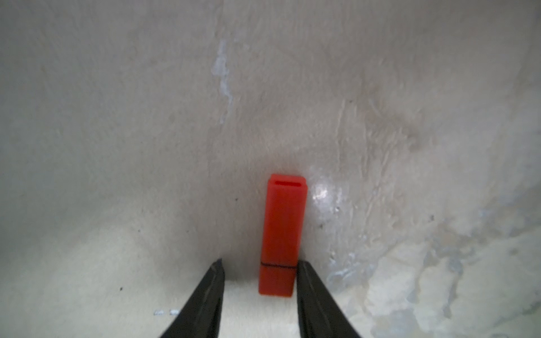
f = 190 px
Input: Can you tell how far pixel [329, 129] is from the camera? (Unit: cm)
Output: 7.7 cm
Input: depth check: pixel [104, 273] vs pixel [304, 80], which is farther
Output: pixel [104, 273]
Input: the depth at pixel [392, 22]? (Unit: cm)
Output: 6.8 cm
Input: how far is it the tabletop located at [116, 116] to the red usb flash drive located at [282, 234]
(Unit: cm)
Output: 8.2 cm
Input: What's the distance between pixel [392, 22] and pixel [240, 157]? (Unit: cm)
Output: 7.3 cm
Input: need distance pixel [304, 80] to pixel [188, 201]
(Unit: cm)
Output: 6.8 cm
